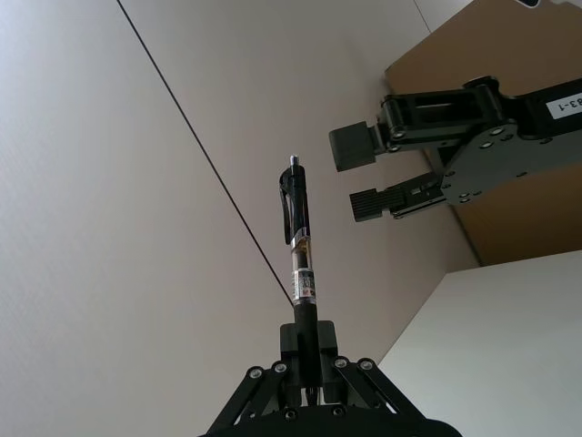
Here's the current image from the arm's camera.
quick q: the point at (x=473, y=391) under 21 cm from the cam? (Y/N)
N.
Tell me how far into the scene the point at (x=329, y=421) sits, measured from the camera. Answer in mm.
107 mm, roughly.
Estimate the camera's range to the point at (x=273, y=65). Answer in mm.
Its depth is about 682 mm.
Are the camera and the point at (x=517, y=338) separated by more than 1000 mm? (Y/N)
N.
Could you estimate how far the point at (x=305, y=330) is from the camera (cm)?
I'd estimate 15.8 cm.
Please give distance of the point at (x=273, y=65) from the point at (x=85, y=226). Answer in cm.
Estimated: 44.4 cm.
